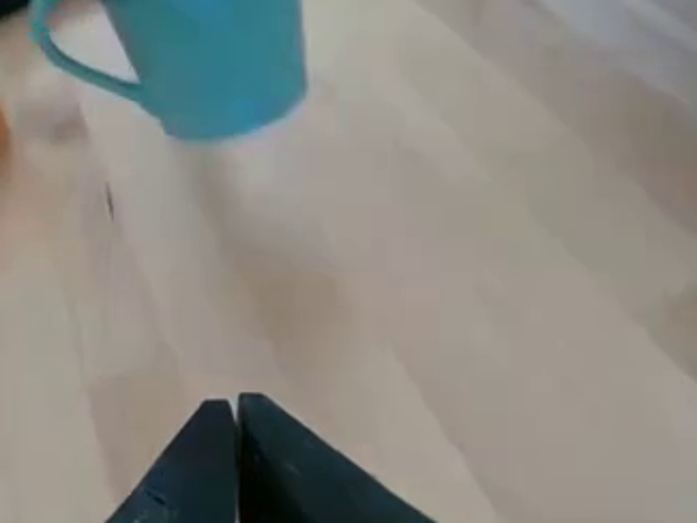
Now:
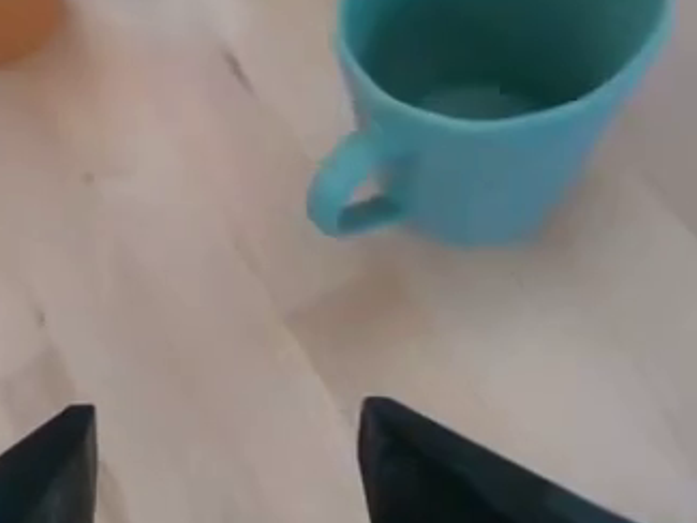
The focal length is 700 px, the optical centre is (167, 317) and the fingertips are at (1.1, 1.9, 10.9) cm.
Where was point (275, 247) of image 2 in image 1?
[98, 337]
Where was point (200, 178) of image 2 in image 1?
[59, 281]
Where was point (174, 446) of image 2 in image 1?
out of view
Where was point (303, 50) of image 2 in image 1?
[160, 198]
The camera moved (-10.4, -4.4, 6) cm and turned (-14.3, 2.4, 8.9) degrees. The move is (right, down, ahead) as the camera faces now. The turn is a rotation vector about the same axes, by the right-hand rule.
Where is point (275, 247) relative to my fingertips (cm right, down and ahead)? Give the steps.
In image 1: (98, 337)
Lens distortion: small
Corrected for the turn = (98, 337) rotated by (14.3, -2.4, -8.9) degrees = (57, 173)
Disparity in x = 57 - 275 = -218 px
Pixels from centre = 57 - 167 = -110 px
Depth = (focal length * move right - pixels from centre * move ahead) / disparity = (700 * (-10.4) - (-110) * 6) / (-218) = (-7280 - (-660)) / (-218) = -6620 / (-218) = 30.4 cm
Right of the camera = (x - centre x) * depth / focal length = (275 - 167) * 30.4 / 700 = 4.7 cm
Down from the camera = (y - centre y) * depth / focal length = (247 - 317) * 30.4 / 700 = -3.0 cm
Offset = (right, down, depth) - fingertips = (4.7, -3.0, 30.4) - (1.1, 1.9, 10.9) = (3.6, -4.9, 19.5) cm
If I closed now, would that point be between the fingertips? no
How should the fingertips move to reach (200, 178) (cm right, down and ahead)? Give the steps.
In image 1: (59, 281)
Lens distortion: small
Corrected for the turn = (59, 281) rotated by (14.3, -2.4, -8.9) degrees = (5, 120)
Disparity in x = 5 - 200 = -195 px
Pixels from centre = 5 - 167 = -162 px
Depth = (focal length * move right - pixels from centre * move ahead) / disparity = (700 * (-10.4) - (-162) * 6) / (-195) = (-7280 - (-972)) / (-195) = -6308 / (-195) = 32.3 cm
Right of the camera = (x - centre x) * depth / focal length = (200 - 167) * 32.3 / 700 = 1.5 cm
Down from the camera = (y - centre y) * depth / focal length = (178 - 317) * 32.3 / 700 = -6.4 cm
Offset = (right, down, depth) - fingertips = (1.5, -6.4, 32.3) - (1.1, 1.9, 10.9) = (0.4, -8.3, 21.4) cm
If I closed now, would that point be between the fingertips? no
